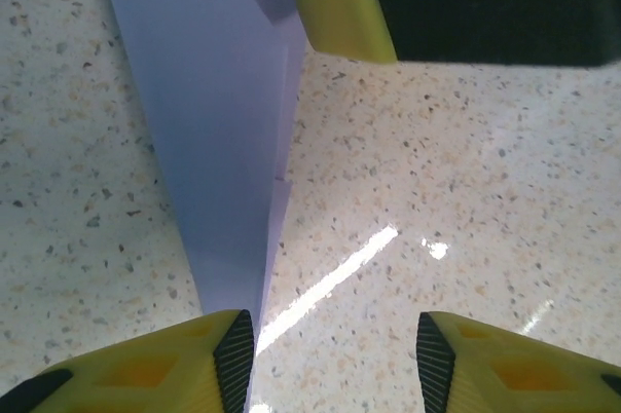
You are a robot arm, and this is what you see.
1. In the gripper frame, what's the up/down move from the current aim to the paper plane seen at (206, 122)?
Up by 1.2in.
2. What lateral offset do the fingertips have to make up to be aligned with the paper plane seen at (206, 122)?
Left by 1.7in.
3. How much does the wrist need to advance for the fingertips to be even with the paper plane seen at (206, 122)?
Around 2.5in.
